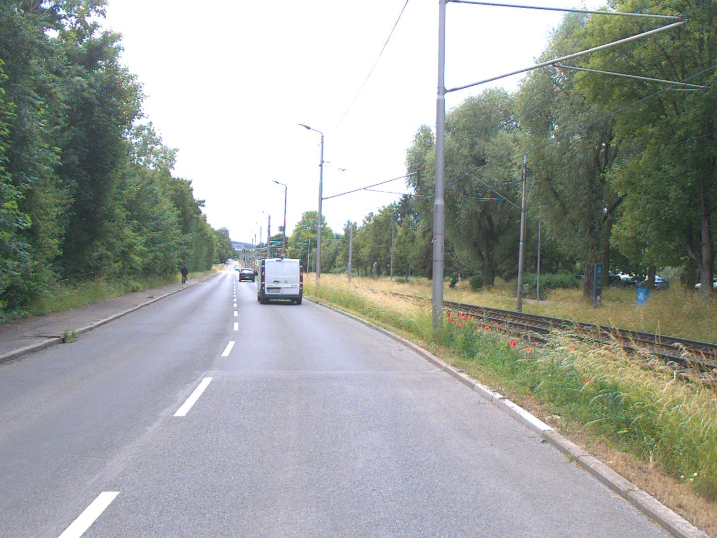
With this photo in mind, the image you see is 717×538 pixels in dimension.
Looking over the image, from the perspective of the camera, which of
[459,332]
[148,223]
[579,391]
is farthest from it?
[148,223]

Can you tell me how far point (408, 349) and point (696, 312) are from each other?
21.5 metres

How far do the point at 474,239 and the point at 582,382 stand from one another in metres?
62.9

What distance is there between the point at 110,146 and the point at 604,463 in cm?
2897

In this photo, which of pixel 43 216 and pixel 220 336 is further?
pixel 43 216

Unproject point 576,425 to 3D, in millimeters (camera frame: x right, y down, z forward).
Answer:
(2083, 1422, 7596)

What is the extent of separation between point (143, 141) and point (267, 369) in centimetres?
4311

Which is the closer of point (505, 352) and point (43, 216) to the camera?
point (505, 352)

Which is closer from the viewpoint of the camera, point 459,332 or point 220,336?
point 459,332

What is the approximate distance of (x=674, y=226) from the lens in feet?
110

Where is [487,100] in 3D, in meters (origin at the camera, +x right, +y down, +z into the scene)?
(11.28, -13.98, 69.16)

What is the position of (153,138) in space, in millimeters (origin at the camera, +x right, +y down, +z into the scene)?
(-16675, -10096, 64334)

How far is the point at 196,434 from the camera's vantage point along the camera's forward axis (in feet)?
24.5

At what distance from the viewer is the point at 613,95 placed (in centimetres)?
3793

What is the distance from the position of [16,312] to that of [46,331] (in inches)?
146

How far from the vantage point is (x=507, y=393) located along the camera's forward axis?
31.6 ft

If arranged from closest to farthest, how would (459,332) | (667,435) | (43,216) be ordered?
(667,435), (459,332), (43,216)

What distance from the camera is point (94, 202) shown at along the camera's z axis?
104 ft

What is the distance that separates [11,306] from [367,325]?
963 centimetres

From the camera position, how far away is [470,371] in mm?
11632

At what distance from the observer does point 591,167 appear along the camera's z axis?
5067cm

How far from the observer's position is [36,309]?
74.6ft

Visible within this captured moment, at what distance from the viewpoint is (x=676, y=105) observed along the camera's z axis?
3591 cm
